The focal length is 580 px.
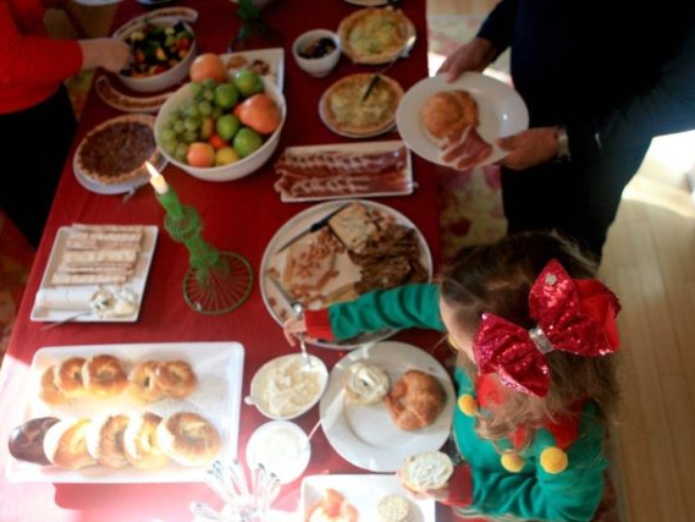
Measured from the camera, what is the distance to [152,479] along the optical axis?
1.20 m

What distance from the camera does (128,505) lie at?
3.92 ft

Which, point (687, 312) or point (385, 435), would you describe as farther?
point (687, 312)

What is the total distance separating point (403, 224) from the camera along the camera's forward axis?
4.83 feet

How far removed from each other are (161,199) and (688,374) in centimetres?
191

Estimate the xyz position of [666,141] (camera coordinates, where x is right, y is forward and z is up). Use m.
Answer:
(1.45, 2.67, 0.54)

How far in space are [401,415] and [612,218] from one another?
915mm

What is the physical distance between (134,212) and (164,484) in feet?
2.44

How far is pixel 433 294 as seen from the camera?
1.28 meters

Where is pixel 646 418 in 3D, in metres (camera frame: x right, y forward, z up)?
(1.03, 2.02, -0.54)

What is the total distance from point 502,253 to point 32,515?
3.54 ft

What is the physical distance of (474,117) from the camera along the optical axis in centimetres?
156

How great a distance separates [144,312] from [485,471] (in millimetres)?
867

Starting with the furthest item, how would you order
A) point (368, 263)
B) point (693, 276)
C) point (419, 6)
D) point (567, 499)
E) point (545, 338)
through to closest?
point (693, 276)
point (419, 6)
point (368, 263)
point (567, 499)
point (545, 338)

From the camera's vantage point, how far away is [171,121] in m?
1.61

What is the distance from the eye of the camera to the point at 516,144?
145 centimetres

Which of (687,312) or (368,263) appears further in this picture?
(687,312)

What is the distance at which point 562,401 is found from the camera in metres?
0.96

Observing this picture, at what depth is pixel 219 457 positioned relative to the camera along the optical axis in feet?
3.98

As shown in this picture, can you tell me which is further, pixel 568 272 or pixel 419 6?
pixel 419 6

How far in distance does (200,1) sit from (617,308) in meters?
1.79

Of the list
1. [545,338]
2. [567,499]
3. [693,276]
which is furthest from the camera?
[693,276]

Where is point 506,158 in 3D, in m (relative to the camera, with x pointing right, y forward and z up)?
(0.40, 1.47, 0.26)
